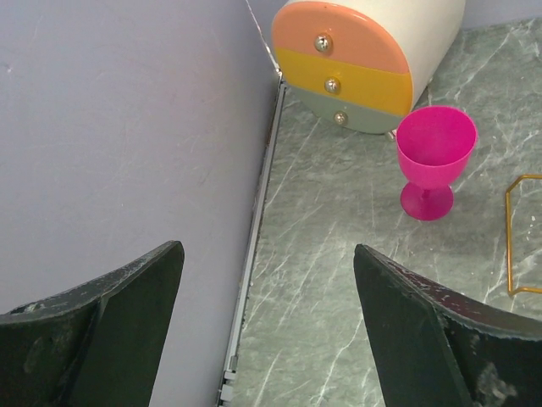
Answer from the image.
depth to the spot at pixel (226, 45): 0.551 m
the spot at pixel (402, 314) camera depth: 0.097 m
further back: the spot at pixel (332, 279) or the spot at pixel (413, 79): the spot at pixel (332, 279)
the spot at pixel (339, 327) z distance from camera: 0.478 m
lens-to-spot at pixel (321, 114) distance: 0.600 m
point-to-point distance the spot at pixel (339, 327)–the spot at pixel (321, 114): 0.363 m
